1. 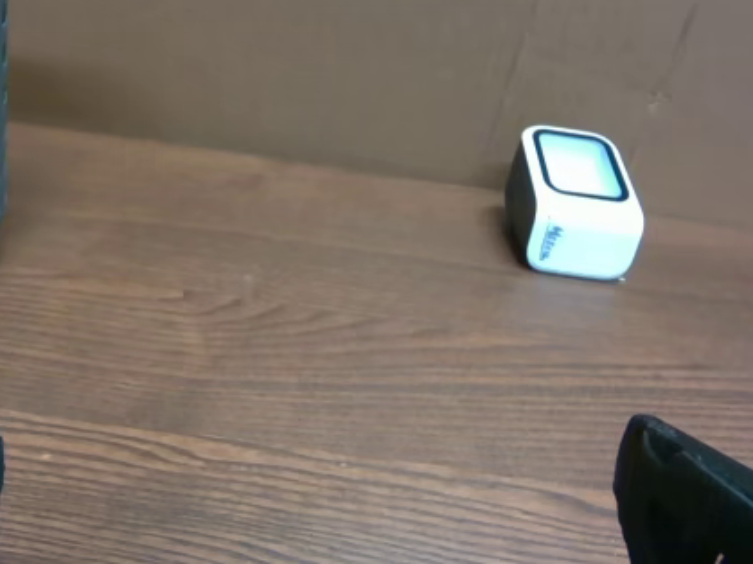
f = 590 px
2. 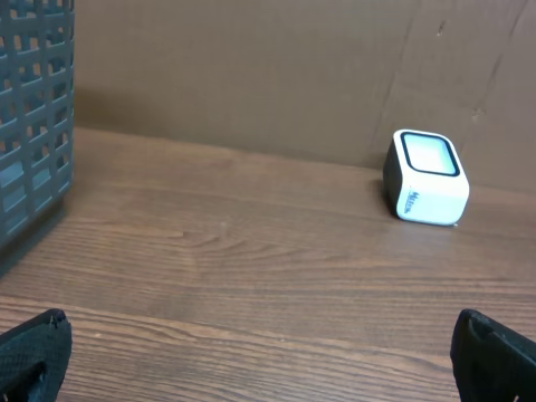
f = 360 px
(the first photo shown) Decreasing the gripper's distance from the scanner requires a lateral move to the right.
